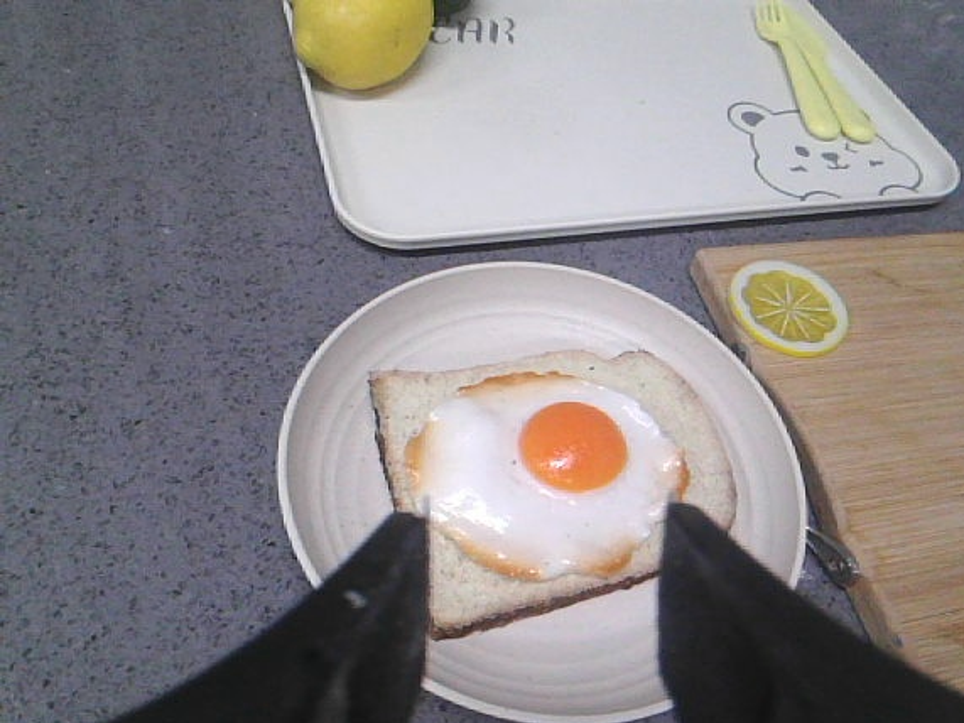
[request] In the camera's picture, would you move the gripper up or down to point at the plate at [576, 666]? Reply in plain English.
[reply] To point right at the plate at [576, 666], the image-frame shift for the gripper is down.
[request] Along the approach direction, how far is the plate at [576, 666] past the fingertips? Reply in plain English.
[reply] The along-axis distance from the fingertips to the plate at [576, 666] works out to 13.7 cm.
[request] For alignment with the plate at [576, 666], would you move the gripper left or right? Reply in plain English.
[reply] For alignment with the plate at [576, 666], the direction of travel is right.
